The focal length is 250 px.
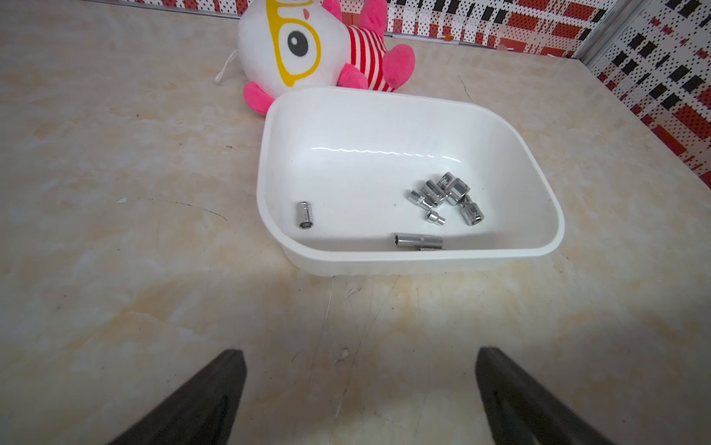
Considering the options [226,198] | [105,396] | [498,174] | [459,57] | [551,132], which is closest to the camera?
[105,396]

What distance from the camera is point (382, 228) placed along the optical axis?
0.245 m

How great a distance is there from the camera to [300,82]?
258 millimetres

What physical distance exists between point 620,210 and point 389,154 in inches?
12.72

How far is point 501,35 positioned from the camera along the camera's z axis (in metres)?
0.556

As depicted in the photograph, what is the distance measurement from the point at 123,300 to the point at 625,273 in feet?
1.575

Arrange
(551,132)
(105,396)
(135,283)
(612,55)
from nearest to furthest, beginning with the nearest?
(105,396)
(135,283)
(551,132)
(612,55)

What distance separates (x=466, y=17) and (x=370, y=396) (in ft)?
2.168

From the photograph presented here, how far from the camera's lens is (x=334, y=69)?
28.0 centimetres

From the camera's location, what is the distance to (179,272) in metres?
0.194

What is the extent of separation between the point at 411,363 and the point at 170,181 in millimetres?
258

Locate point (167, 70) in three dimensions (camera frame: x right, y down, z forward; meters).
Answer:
(-0.234, -0.171, 0.304)

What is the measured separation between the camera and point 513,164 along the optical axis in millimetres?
257

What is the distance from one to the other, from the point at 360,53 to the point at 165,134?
0.226 m

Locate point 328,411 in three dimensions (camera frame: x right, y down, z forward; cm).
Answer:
(-2.1, 12.1, 16.9)

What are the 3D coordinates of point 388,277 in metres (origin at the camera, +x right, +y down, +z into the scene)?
(0.026, 0.048, 0.224)

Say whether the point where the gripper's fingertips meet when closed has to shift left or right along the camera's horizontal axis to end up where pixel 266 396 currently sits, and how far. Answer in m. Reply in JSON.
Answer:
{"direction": "left", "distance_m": 0.062}

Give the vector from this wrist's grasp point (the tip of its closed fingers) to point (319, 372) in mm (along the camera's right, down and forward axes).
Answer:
(-29, 52, 84)

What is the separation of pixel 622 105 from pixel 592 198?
0.324 m

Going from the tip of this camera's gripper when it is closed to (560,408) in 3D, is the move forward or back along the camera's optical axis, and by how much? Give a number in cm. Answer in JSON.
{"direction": "back", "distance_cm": 3.2}

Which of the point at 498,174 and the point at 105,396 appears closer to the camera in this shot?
the point at 105,396

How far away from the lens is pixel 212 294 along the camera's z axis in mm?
191

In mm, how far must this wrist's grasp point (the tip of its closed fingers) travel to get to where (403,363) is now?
115

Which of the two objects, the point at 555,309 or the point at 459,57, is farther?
the point at 459,57

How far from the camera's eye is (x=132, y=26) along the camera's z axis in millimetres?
335

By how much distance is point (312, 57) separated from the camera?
257 millimetres
